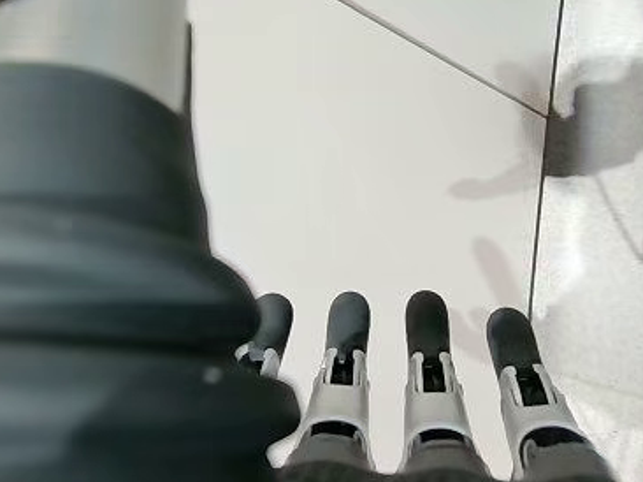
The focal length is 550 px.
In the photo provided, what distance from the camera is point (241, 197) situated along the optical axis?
23.8 cm

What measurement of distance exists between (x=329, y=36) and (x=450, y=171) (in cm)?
16.6

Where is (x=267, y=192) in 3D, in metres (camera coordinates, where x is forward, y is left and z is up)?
(0.250, 0.024, 0.022)

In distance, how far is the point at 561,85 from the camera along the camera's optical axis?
0.619m

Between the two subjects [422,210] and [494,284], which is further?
[494,284]

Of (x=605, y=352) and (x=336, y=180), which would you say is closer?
(x=336, y=180)

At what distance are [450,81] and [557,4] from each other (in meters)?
0.259

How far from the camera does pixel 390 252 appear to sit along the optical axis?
0.344 meters

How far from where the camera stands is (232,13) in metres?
0.221

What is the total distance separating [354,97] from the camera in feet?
0.966

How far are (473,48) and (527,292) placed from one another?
28.7cm

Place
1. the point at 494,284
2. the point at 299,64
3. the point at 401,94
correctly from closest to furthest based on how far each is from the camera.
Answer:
the point at 299,64, the point at 401,94, the point at 494,284

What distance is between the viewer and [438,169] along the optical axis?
385 millimetres

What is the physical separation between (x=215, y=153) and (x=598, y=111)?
0.533 metres

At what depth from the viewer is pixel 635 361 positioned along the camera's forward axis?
1.971ft

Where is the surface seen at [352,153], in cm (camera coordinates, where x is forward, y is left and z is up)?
(30.1, -1.7, 4.8)

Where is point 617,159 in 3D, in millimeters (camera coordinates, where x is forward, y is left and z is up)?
(596, -333, 92)

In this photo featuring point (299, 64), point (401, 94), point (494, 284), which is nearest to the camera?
point (299, 64)

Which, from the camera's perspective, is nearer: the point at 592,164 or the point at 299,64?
the point at 299,64

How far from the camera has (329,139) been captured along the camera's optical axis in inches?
11.13

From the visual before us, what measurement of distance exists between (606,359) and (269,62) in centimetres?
54.9

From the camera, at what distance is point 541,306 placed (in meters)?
0.646

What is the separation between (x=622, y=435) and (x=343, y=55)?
55.4cm
